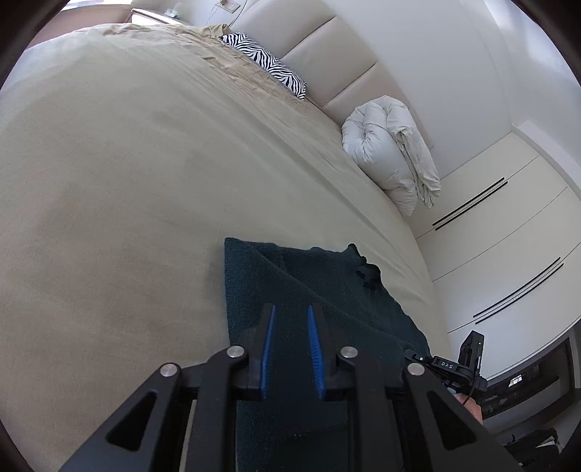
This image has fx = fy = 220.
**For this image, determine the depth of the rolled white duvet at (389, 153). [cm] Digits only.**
100.0

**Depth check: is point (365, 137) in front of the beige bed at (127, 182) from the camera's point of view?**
Nope.

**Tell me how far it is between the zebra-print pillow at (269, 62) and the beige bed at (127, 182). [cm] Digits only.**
127.0

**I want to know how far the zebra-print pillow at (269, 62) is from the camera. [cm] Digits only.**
91.5

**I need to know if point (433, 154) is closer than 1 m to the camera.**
Nope.

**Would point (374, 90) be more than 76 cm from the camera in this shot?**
Yep.

